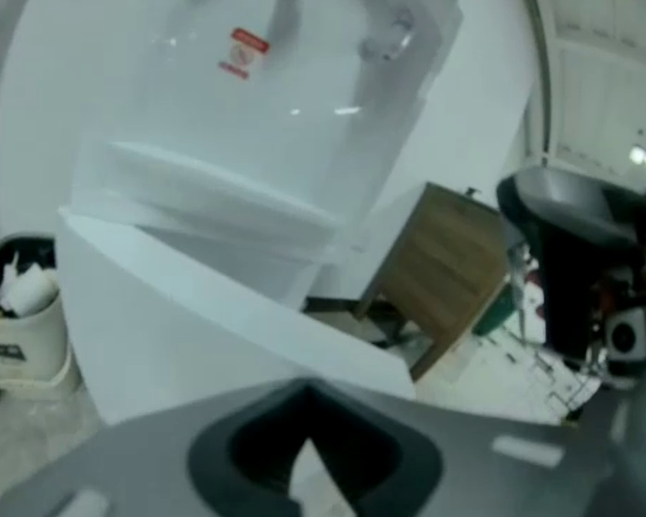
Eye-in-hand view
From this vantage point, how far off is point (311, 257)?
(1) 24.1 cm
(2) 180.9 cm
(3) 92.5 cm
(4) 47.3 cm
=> (1)
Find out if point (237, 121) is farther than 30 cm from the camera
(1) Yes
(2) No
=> (2)
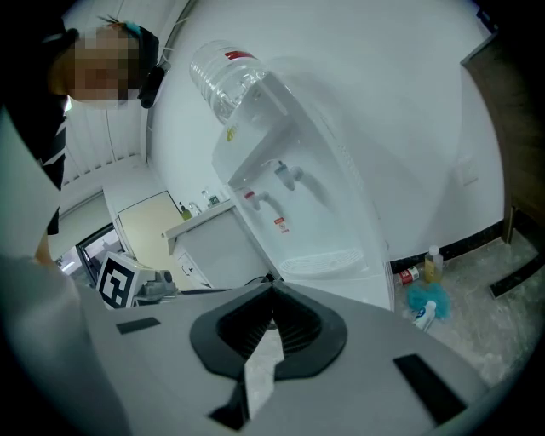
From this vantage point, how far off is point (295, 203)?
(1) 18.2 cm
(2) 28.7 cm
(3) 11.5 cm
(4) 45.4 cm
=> (2)
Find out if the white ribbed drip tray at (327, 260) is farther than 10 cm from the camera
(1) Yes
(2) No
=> (1)
